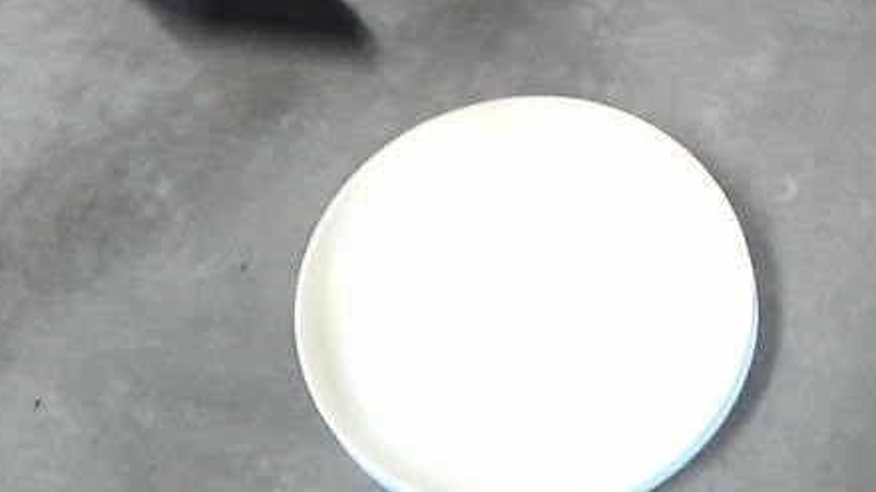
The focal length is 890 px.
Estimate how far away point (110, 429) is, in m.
0.438
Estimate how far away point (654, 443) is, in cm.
37.1
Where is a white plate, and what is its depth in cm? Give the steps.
Location: (526, 307)
Opposite edges: (295, 311), (755, 311)
Apparent size = 755 - 295 = 460 px
True size ≈ 20.8 cm
Depth = focal length · true size / apparent size = 890 · 20.8 / 460 = 40.2 cm
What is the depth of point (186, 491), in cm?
41.5
